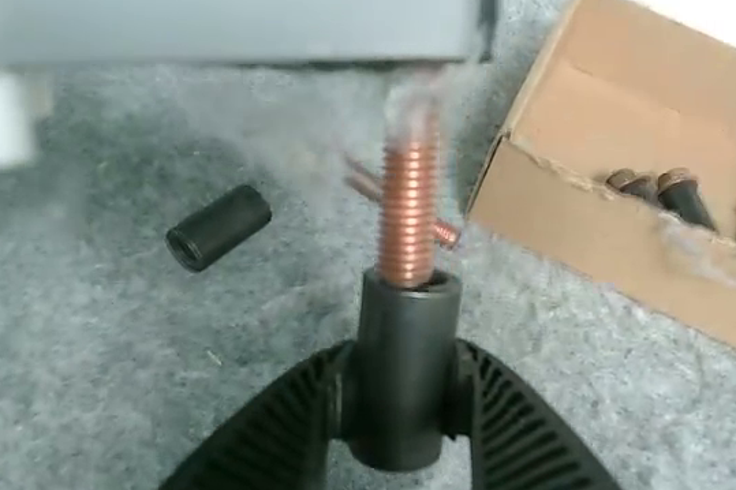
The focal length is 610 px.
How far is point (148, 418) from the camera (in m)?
0.182
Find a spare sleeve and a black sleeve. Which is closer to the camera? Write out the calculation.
Spare sleeve: pixel (219, 225), depth ≈ 21.7 cm
Black sleeve: pixel (403, 320), depth ≈ 11.2 cm
Depths: 11.2 < 21.7
Closer to the camera: black sleeve
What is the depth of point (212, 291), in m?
0.213
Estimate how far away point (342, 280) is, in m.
0.228
